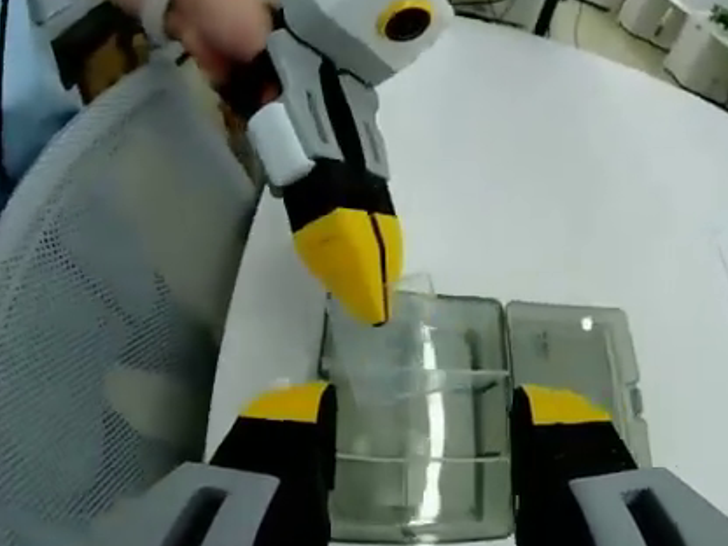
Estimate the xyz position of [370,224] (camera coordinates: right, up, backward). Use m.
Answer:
(0.002, 0.019, -0.149)

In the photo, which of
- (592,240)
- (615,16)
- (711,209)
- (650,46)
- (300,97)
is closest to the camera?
(300,97)

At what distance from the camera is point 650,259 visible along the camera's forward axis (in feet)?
1.023

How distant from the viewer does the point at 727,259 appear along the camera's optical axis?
31.6 cm

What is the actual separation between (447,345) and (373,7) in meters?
0.223

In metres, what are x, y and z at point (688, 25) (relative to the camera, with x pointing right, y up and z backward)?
(2.845, 2.161, -1.754)

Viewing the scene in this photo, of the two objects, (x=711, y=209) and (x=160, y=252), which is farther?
(x=711, y=209)

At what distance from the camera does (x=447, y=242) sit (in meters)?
0.312

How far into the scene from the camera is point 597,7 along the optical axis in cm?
292.5

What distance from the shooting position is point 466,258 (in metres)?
0.305

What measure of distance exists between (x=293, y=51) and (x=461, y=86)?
1.236 feet

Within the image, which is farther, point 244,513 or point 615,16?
point 615,16

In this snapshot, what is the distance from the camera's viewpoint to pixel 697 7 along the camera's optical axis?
7.202ft

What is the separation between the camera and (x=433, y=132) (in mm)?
385

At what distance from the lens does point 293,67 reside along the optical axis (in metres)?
0.135

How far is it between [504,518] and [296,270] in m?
0.231

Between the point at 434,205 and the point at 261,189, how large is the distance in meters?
0.164

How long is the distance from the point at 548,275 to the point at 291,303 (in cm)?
21.9

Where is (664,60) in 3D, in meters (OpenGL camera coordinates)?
(3.126, 2.195, -2.451)

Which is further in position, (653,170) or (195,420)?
(653,170)

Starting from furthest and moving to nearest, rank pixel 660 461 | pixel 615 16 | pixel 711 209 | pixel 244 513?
pixel 615 16, pixel 711 209, pixel 660 461, pixel 244 513

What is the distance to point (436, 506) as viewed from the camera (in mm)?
208

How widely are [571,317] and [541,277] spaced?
0.059 metres
